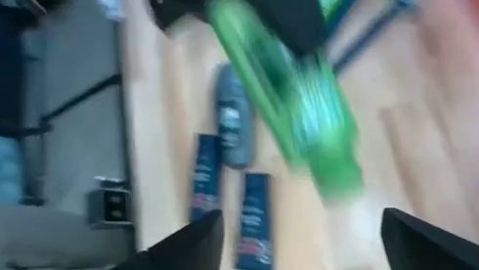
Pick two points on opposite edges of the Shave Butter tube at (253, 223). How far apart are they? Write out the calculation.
Actual size ≈ 3.1 cm
Endpoints: (240, 223), (270, 223)
Size in pixels = 270 − 240 = 30 px
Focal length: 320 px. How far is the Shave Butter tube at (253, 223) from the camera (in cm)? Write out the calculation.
Depth = focal length × actual size / size in pixels = 320 × 3.1 / 30 = 33.1 cm
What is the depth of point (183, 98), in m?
0.413
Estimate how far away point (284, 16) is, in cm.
12.0
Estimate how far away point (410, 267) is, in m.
0.088
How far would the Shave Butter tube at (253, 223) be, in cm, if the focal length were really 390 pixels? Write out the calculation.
Depth = focal length × actual size / size in pixels = 390 × 3.1 / 30 = 40.3 cm
